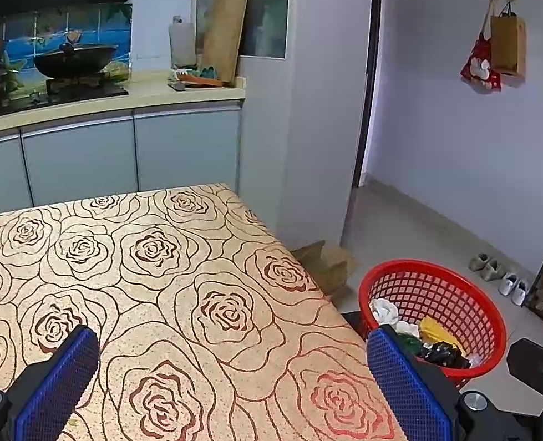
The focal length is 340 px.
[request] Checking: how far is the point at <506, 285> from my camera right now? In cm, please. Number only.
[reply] 146.9
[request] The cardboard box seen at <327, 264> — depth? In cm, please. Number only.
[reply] 119.0
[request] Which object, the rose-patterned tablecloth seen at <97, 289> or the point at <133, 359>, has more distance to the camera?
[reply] rose-patterned tablecloth seen at <97, 289>
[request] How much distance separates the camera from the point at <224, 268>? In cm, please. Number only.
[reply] 39.5
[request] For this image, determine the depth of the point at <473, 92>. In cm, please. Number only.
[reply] 165.4
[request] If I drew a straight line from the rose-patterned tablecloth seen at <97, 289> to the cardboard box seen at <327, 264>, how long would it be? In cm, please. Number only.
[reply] 94.3
